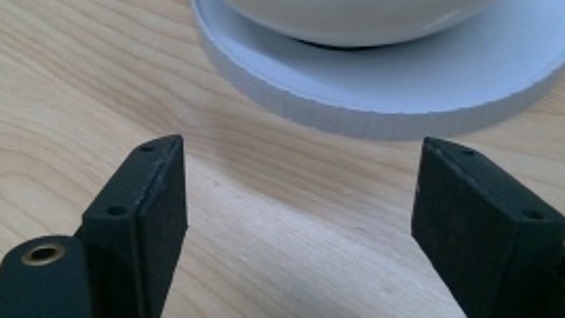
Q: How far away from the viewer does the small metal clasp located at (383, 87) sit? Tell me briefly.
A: The camera can't see the small metal clasp from here.
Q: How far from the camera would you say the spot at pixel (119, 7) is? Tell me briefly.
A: The camera sees the spot at pixel (119, 7) at a depth of 21.3 centimeters.
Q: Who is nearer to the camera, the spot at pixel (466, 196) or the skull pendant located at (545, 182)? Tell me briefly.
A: I don't see the skull pendant anywhere in the frame.
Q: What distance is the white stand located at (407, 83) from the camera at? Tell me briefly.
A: The depth of the white stand located at (407, 83) is 16.5 centimeters.
